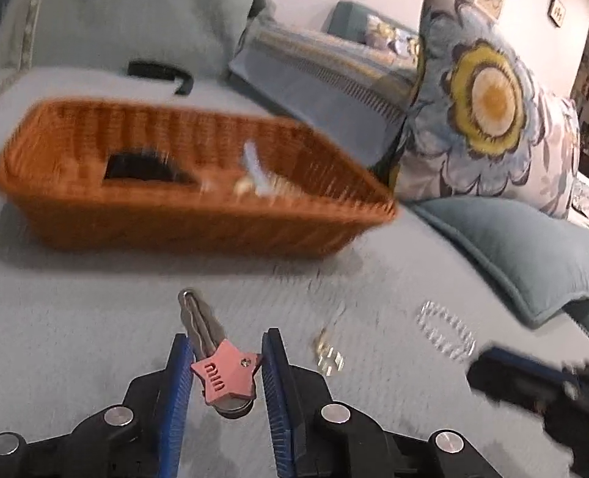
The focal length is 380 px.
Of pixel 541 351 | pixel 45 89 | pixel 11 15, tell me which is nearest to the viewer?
pixel 541 351

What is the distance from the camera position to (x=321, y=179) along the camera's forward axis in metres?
0.37

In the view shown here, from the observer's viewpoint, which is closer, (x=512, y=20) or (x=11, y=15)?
(x=11, y=15)

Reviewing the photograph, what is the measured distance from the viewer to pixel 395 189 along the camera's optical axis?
0.57 metres

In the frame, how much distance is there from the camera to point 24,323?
6.15 inches

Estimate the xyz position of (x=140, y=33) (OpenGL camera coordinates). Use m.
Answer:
(-0.424, 0.611, -0.914)

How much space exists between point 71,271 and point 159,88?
682 millimetres

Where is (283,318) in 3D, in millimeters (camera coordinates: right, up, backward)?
(-6, -50, -234)

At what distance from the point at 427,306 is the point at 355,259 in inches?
3.03

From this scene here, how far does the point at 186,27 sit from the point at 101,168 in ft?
2.97

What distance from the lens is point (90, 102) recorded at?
29.6 cm

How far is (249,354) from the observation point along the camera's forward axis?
11.8 centimetres

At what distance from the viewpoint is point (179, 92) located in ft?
2.39

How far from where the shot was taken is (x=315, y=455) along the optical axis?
0.07 metres

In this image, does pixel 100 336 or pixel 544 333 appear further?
pixel 544 333

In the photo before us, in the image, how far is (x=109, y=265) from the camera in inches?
8.59

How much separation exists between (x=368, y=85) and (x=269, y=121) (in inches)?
14.02

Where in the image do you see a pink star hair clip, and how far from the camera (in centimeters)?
(223, 377), 11.2 centimeters
